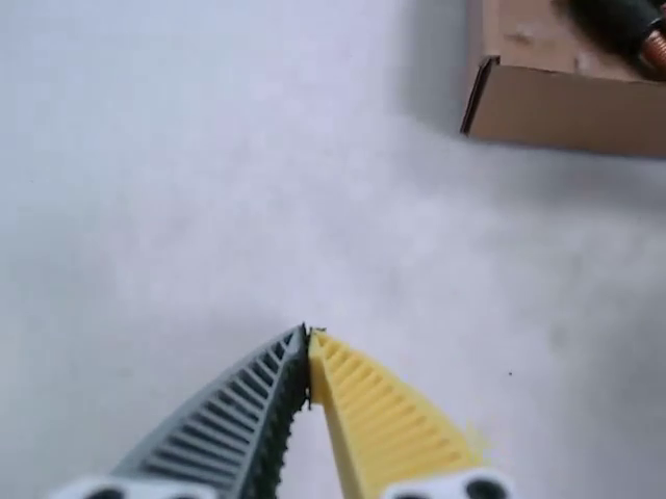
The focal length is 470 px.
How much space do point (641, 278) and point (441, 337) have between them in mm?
76

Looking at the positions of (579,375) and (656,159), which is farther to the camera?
(656,159)

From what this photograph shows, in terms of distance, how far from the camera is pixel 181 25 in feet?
0.79

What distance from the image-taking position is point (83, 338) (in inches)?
6.86

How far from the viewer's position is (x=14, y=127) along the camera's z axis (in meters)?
0.22

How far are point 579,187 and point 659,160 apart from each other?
0.04 m

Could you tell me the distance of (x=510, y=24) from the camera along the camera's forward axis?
0.724 ft

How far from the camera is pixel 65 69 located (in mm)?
232

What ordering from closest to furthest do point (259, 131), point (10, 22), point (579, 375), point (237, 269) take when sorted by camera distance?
point (579, 375) → point (237, 269) → point (259, 131) → point (10, 22)

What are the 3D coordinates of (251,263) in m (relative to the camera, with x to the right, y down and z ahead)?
(-0.032, 0.004, 0.183)

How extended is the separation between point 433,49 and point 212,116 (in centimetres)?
10.8

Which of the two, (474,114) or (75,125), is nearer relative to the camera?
(474,114)

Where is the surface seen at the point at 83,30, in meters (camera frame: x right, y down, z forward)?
(-0.129, -0.115, 0.244)

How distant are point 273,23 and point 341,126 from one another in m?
0.07

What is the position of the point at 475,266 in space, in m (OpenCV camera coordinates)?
(0.053, 0.005, 0.176)

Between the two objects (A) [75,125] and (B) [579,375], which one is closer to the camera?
(B) [579,375]

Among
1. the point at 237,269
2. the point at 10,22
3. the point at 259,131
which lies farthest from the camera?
the point at 10,22

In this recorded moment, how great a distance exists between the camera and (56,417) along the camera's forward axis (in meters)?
0.16

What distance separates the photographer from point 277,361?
11.6cm

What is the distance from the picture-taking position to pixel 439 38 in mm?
226

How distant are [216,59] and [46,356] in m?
0.15

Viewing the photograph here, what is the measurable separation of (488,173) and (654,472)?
0.385ft

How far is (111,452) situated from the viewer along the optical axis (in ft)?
0.52
